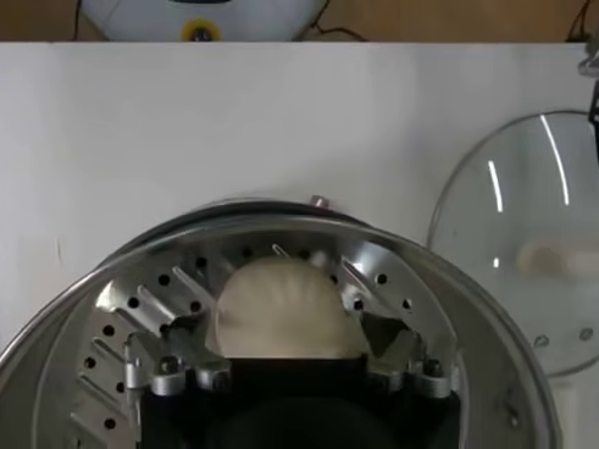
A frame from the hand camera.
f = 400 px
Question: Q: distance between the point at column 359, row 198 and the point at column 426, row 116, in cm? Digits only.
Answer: 10.5

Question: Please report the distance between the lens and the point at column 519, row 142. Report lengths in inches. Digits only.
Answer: 16.8

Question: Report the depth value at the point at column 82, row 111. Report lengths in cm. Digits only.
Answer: 34.3

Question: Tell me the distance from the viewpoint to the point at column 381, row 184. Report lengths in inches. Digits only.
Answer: 15.9

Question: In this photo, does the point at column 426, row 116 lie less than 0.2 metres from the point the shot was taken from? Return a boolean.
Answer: false

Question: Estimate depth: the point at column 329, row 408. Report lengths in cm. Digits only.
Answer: 13.2

